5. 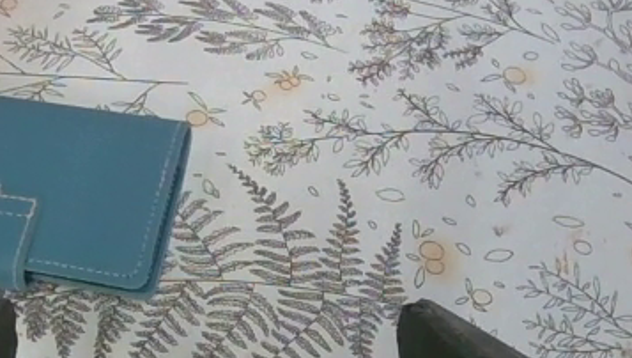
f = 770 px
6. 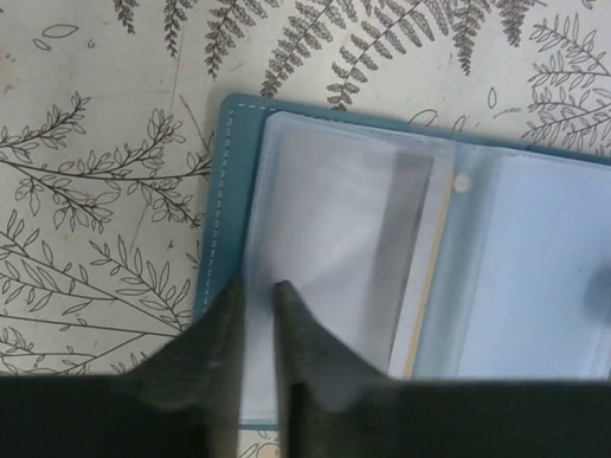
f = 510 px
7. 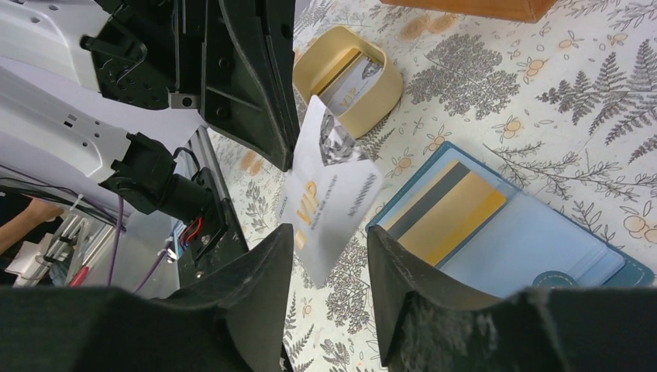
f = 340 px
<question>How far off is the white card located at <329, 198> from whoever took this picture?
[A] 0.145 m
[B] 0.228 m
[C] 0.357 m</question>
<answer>[A] 0.145 m</answer>
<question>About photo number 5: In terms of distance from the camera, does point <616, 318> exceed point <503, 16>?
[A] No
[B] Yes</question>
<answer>[A] No</answer>
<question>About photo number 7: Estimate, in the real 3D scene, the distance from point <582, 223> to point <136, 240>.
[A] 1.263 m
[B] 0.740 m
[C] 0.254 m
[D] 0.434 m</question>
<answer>[B] 0.740 m</answer>
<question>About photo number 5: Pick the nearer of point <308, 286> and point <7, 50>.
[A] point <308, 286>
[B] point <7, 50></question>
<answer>[A] point <308, 286></answer>
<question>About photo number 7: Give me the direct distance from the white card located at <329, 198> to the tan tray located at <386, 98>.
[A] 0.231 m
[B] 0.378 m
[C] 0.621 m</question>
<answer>[A] 0.231 m</answer>
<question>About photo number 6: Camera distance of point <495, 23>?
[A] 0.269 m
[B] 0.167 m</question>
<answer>[B] 0.167 m</answer>
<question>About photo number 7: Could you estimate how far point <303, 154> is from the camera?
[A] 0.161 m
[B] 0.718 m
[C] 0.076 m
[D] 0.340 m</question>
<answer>[A] 0.161 m</answer>
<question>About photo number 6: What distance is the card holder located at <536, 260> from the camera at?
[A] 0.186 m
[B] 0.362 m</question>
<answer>[A] 0.186 m</answer>
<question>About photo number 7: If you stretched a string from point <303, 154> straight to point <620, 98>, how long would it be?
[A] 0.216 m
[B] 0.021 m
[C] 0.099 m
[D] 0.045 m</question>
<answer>[A] 0.216 m</answer>
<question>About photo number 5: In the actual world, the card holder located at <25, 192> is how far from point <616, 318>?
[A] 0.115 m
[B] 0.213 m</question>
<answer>[B] 0.213 m</answer>
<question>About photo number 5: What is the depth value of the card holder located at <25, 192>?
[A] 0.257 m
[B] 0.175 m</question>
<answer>[A] 0.257 m</answer>
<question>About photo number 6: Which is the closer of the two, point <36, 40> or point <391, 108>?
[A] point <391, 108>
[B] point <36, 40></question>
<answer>[B] point <36, 40></answer>
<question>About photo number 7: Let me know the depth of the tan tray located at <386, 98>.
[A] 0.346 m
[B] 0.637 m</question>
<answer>[A] 0.346 m</answer>
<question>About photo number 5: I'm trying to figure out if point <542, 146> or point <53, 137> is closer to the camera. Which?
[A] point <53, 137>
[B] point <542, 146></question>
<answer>[A] point <53, 137></answer>
